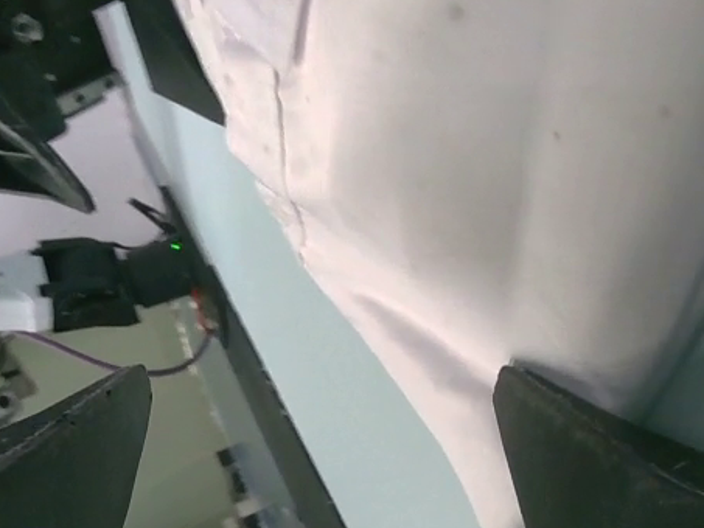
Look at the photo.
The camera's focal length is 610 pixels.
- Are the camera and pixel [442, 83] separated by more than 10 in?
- No.
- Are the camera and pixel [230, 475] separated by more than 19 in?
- Yes.
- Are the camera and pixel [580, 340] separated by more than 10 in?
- No.
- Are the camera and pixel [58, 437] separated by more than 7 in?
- No.
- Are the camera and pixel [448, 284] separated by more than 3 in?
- Yes.
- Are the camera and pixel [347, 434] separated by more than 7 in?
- Yes.
